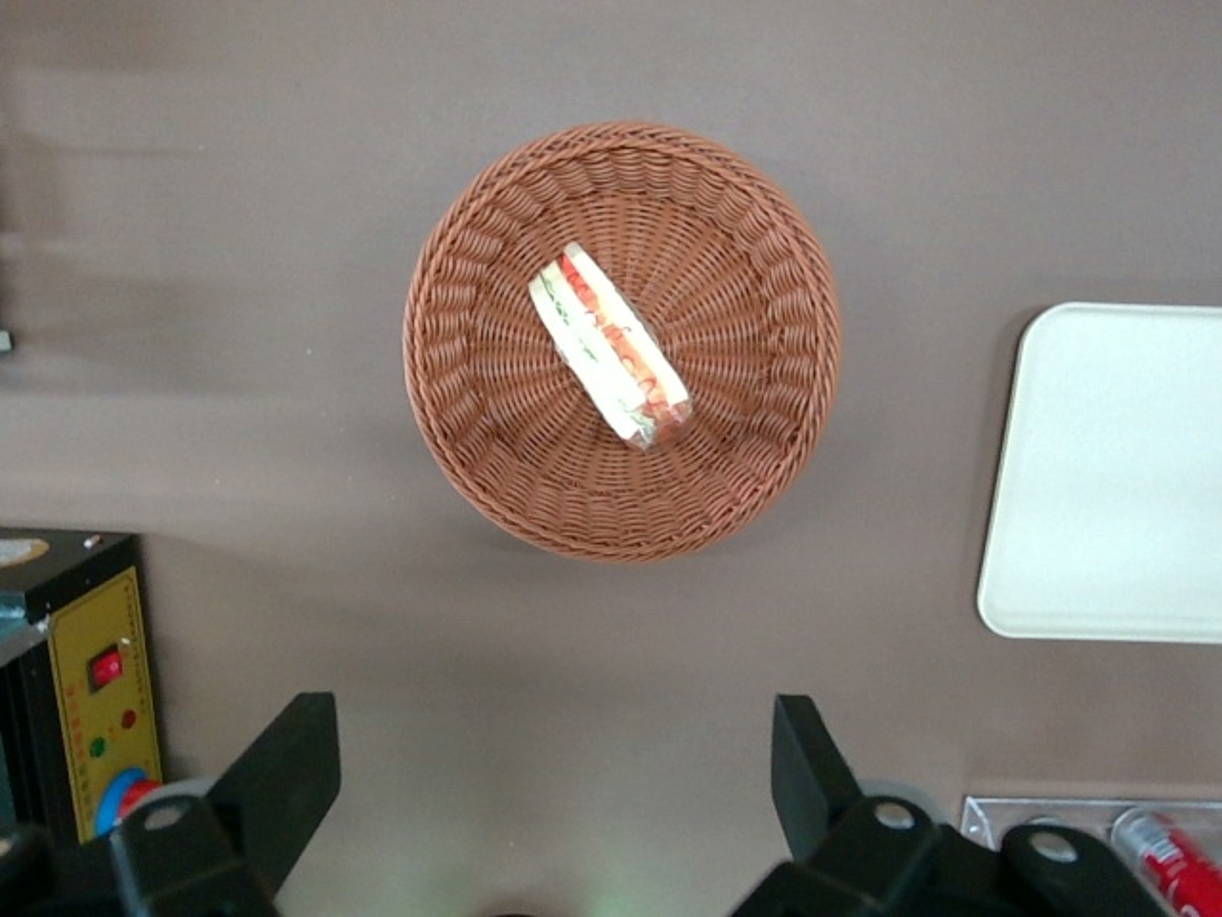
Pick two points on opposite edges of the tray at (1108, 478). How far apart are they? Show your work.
Real size ≈ 27.0 cm
Edges: (1098, 639), (1108, 305)
Size in the image = √((1108 − 1098)² + (639 − 305)²) = 334 px
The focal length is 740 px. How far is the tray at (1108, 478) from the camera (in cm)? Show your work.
Distance from the camera = focal length × real size ÷ size in the image = 740 × 27.0 ÷ 334 = 59.8 cm
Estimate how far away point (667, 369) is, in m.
0.439
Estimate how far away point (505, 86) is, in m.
0.504
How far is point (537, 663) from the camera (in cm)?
61.3
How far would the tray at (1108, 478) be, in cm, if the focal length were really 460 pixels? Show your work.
Distance from the camera = focal length × real size ÷ size in the image = 460 × 27.0 ÷ 334 = 37.2 cm
